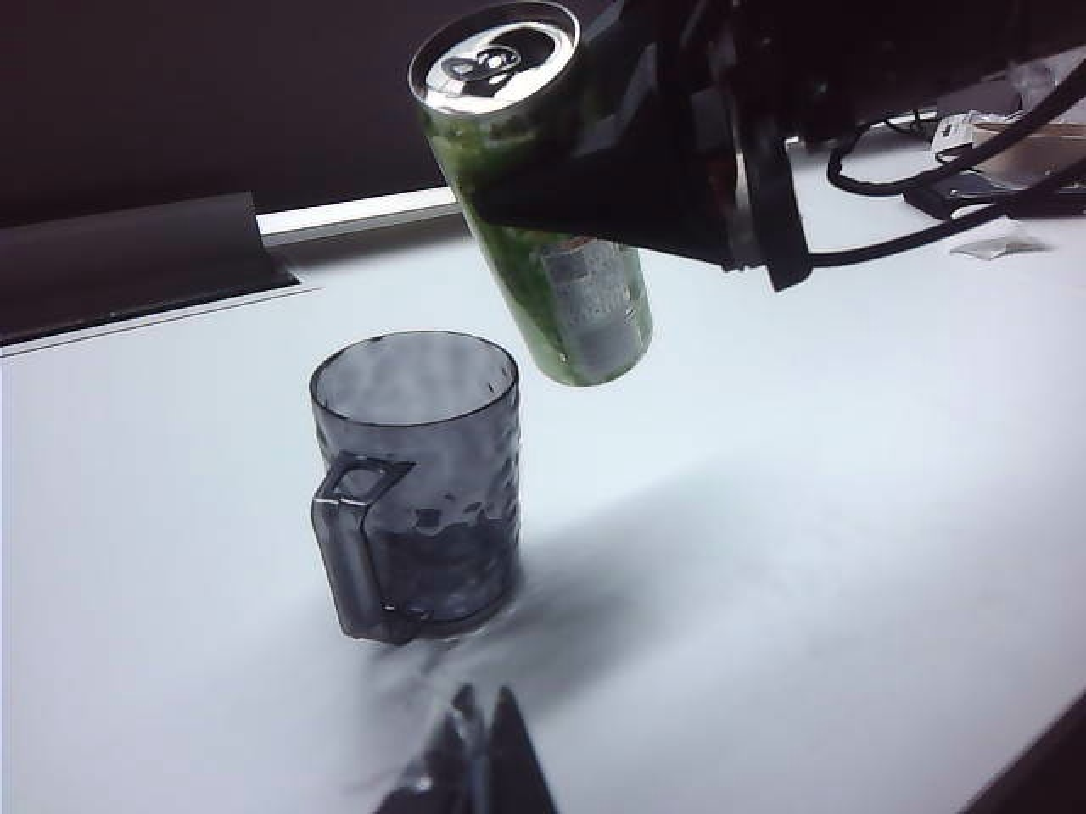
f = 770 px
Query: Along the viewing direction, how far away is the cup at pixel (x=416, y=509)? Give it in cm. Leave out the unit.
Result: 26.2
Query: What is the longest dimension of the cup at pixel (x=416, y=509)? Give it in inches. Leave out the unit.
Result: 4.6
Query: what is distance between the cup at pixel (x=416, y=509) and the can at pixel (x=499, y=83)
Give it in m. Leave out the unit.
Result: 0.137
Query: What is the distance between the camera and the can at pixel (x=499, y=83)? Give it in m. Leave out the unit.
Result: 0.219
